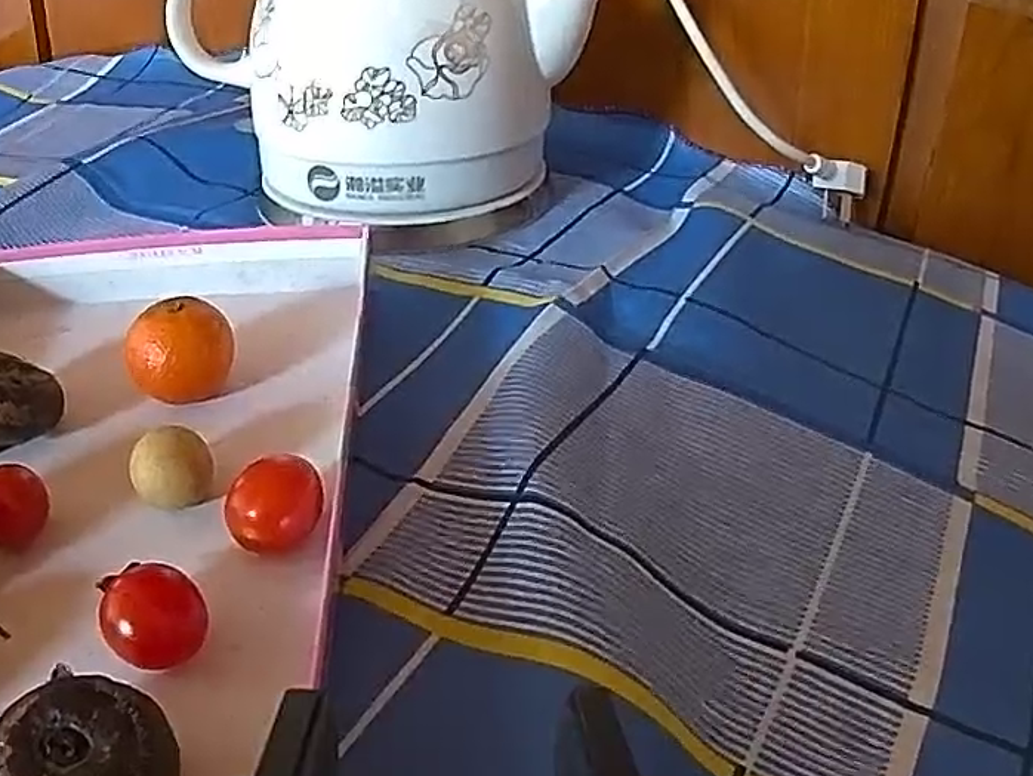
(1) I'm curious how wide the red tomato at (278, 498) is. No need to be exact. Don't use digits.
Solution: Twenty-nine millimetres.
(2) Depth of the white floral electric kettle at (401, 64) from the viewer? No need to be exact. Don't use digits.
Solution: Three hundred sixty-six millimetres.
